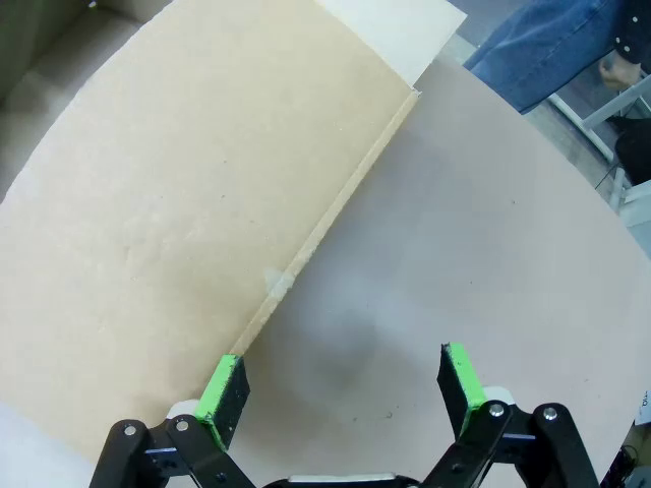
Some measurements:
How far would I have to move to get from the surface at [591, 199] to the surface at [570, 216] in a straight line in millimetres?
~45 millimeters

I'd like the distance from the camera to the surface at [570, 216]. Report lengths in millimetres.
~305 millimeters

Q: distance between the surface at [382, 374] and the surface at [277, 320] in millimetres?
~87 millimeters

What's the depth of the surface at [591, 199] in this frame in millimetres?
~314 millimeters

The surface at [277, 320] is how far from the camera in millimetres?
~254 millimeters

